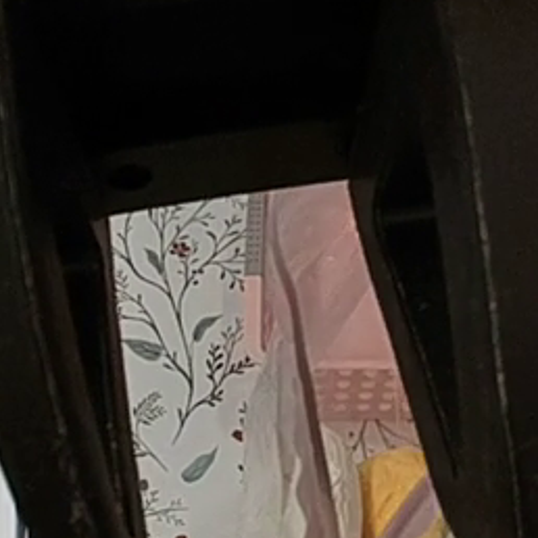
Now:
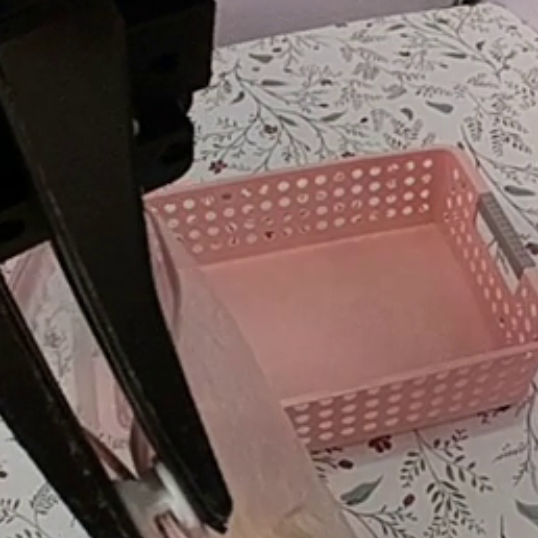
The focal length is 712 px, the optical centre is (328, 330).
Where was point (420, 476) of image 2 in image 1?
hidden
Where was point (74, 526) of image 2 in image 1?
[176, 443]
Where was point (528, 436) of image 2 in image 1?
out of view
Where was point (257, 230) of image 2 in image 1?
hidden
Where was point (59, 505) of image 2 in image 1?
[165, 417]
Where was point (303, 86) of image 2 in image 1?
hidden
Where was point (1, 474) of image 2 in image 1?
hidden
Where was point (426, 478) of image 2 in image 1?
hidden
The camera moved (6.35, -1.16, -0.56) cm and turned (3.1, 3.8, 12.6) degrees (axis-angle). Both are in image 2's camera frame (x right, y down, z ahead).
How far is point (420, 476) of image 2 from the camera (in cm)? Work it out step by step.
In image 1: hidden, so can't triangulate
Estimated depth ~ 46.5 cm
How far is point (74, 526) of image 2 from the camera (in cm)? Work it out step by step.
In image 1: (176, 443)
Lens distortion: too large to triangulate
Estimated depth ~ 44.3 cm
